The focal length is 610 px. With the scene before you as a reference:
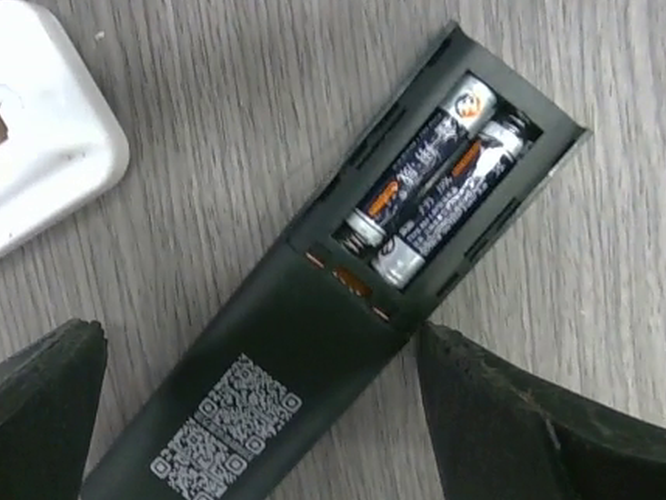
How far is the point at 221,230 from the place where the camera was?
154mm

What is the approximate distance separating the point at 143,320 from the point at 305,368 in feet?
0.155

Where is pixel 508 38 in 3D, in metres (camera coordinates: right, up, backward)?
(0.040, 0.048, -0.143)

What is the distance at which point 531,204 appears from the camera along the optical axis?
149 millimetres

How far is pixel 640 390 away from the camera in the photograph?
0.155m

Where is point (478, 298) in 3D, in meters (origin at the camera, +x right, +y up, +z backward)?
(0.035, -0.012, -0.153)

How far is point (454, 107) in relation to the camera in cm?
13.5

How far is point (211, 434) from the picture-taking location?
14.7 centimetres

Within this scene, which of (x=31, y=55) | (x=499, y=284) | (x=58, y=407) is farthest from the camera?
(x=499, y=284)

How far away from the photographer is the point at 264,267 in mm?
145

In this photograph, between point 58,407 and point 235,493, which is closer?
point 58,407

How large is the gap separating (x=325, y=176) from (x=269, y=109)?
21mm

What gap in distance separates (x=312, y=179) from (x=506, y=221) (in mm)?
46

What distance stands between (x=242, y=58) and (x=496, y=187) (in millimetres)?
66

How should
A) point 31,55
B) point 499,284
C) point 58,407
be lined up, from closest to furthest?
1. point 58,407
2. point 31,55
3. point 499,284

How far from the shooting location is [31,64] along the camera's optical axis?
0.423 feet

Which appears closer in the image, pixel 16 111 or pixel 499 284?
pixel 16 111

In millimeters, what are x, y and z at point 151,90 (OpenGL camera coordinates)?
(-45, 40, -148)

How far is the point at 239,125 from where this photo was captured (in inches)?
5.86

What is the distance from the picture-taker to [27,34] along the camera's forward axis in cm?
12.9

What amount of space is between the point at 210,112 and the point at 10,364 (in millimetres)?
75

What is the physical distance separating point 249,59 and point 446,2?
0.047 meters
